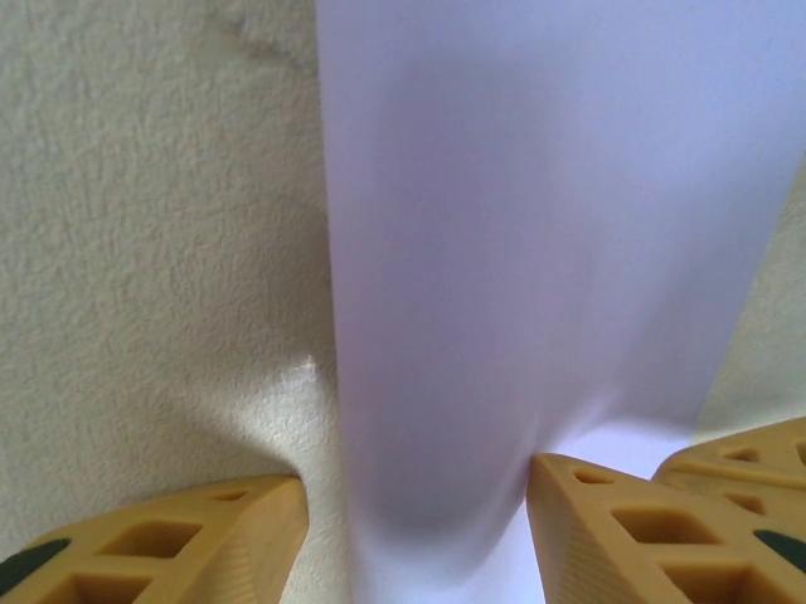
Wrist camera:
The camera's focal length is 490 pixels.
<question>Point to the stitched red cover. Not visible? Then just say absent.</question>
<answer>absent</answer>
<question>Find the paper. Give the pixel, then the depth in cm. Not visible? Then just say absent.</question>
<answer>(542, 251), 6.9 cm</answer>
